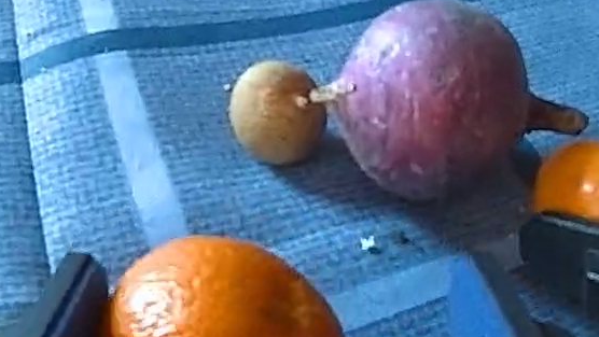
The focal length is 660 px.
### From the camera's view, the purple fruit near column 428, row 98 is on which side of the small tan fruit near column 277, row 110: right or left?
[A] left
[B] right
[B]

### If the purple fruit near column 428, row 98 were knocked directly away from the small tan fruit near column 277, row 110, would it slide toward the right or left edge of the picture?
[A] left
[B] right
[B]

